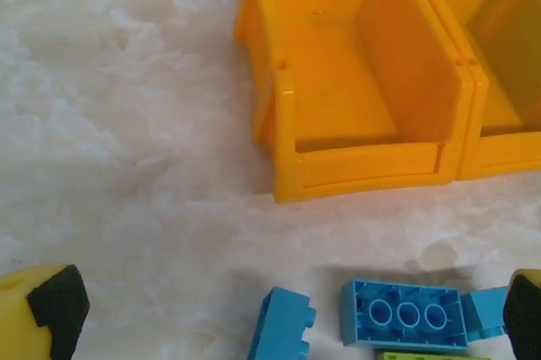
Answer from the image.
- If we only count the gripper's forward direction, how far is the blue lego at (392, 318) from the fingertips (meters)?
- 0.092 metres.
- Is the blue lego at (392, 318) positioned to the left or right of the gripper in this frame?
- Right.
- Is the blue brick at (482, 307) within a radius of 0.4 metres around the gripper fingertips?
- Yes.
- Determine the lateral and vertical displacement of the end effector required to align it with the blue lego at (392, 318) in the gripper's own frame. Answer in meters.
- Right: 0.053 metres, down: 0.118 metres.
